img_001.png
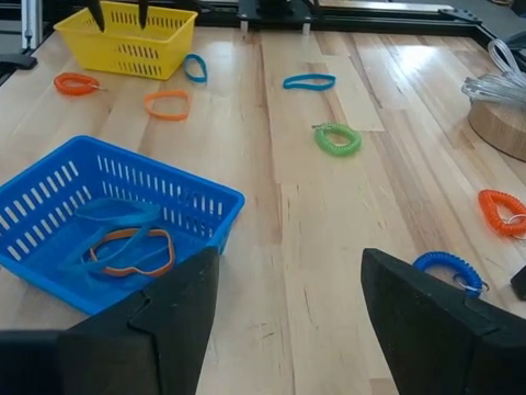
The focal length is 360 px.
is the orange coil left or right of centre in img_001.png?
Right
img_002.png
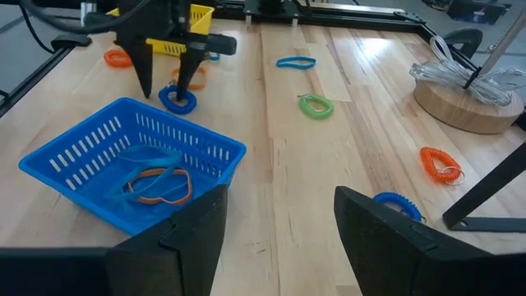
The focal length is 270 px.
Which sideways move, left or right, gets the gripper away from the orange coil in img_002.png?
Left
